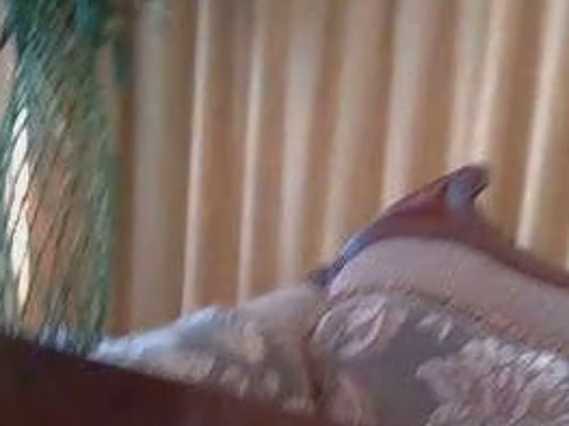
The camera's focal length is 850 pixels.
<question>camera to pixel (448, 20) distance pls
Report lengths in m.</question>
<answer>2.23m</answer>
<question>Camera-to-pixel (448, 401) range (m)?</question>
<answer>1.41m</answer>
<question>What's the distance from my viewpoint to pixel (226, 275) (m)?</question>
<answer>2.64m</answer>
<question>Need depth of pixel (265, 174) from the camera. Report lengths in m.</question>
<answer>2.52m</answer>
